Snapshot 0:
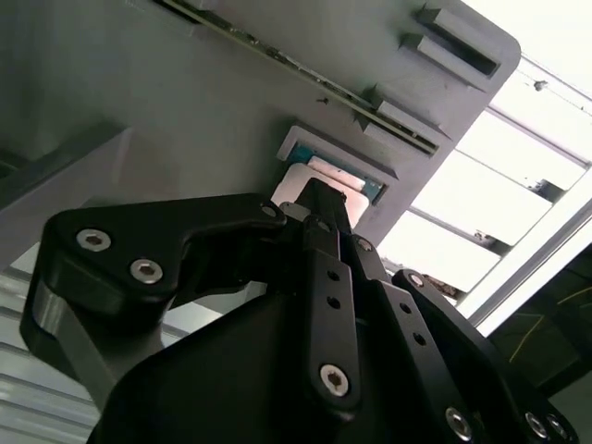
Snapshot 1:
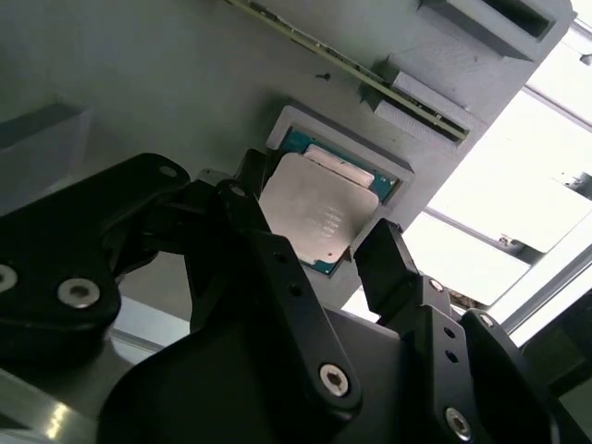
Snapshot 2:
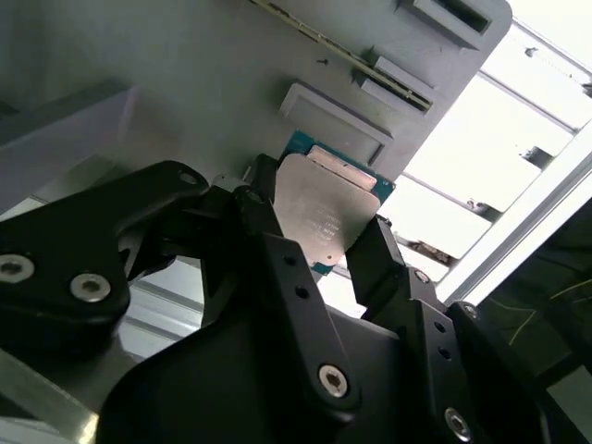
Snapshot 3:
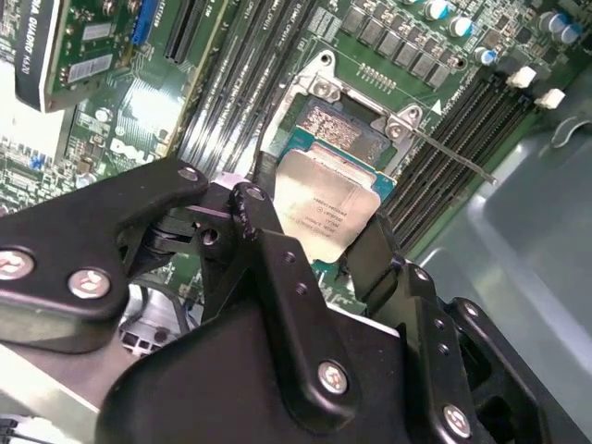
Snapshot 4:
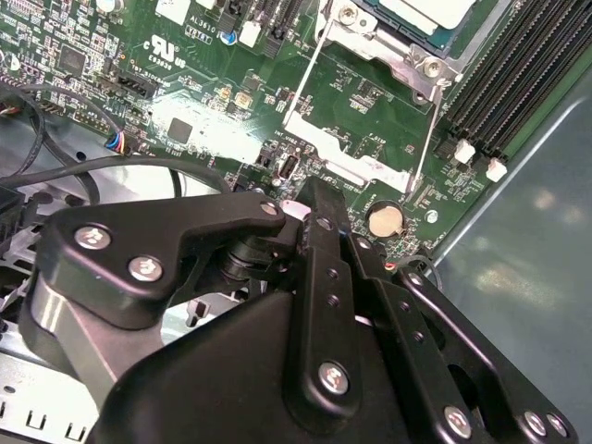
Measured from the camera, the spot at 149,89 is 18 cm away.
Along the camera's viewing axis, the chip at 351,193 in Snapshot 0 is 17 cm out.
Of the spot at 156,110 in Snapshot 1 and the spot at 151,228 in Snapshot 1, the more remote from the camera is the spot at 156,110 in Snapshot 1.
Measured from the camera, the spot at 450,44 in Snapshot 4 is 17 cm away.
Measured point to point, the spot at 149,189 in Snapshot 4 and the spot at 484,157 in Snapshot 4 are 19 cm apart.
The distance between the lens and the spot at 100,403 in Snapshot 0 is 6 cm.
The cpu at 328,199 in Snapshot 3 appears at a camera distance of 14 cm.
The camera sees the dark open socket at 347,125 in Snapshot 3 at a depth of 20 cm.
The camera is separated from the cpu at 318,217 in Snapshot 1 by 15 cm.
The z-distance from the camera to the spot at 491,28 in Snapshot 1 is 11 cm.
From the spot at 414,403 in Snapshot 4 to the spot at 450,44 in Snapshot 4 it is 16 cm.
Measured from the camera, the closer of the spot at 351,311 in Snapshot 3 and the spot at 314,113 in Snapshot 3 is the spot at 314,113 in Snapshot 3.
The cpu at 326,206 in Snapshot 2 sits 14 cm from the camera.
